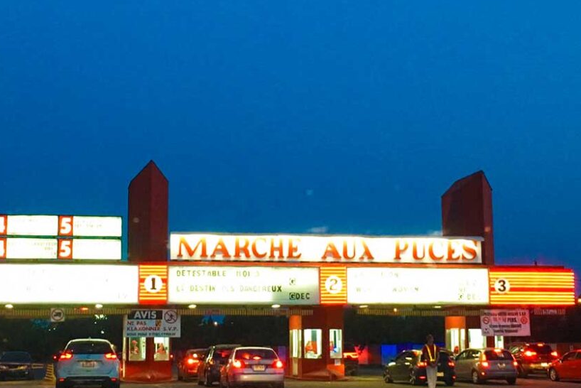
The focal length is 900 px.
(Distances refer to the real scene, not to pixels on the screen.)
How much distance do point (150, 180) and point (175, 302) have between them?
5799 mm

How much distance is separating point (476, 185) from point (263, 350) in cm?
1919

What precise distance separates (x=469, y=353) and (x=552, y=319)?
39.2 meters

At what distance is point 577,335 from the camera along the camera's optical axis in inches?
2723

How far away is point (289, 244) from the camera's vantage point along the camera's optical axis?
122 feet

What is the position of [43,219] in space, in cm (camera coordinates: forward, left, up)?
(3688, 1012, -106)

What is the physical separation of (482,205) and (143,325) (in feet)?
53.4

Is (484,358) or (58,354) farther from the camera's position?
(484,358)

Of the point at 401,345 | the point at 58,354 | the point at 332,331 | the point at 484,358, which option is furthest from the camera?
the point at 401,345

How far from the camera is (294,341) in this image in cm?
4009

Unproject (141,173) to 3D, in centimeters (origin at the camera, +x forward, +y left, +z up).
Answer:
(3864, 638, 87)

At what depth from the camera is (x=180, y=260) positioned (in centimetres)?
3633

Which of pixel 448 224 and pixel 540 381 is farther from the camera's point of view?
pixel 448 224

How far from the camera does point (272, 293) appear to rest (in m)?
36.1

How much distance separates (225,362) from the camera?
30.6m

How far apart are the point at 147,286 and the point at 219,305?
305 centimetres

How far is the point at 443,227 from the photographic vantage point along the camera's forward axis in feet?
146

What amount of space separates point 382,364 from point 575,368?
114 feet

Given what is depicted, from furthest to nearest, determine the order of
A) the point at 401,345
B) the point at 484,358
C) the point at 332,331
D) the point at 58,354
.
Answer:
the point at 401,345 > the point at 332,331 > the point at 484,358 > the point at 58,354

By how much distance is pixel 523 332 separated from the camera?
38.4 metres

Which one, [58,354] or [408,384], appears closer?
[58,354]

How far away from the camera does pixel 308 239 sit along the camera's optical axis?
37.4m

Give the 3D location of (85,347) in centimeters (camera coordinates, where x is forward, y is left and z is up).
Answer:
(2496, 568, -425)
